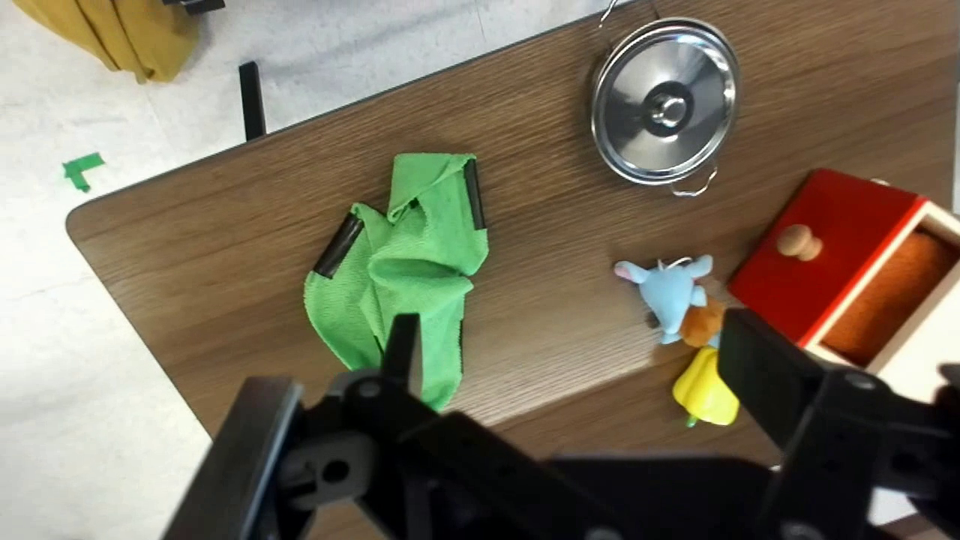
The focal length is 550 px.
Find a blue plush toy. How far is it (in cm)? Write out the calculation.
Position in the image: (671, 293)
Opposite edges: (663, 264), (669, 342)
Apparent span = √((669 - 663)² + (342 - 264)²) = 78 px
Real span ≈ 5.9 cm
Distance from the camera = focal length × real span / apparent span = 550 × 5.9 / 78 = 41.6 cm
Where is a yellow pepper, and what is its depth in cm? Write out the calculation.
Position in the image: (705, 396)
Opposite edges: (691, 363), (716, 423)
Apparent span = √((716 - 691)² + (423 - 363)²) = 65 px
Real span ≈ 5.2 cm
Distance from the camera = focal length × real span / apparent span = 550 × 5.2 / 65 = 44.0 cm
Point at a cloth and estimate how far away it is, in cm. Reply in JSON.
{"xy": [418, 250], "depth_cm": 34.0}
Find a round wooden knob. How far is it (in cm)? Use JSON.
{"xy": [798, 244], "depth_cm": 35.8}
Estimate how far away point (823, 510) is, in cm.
7.4
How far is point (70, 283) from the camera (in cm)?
105.8
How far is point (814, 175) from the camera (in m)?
0.396
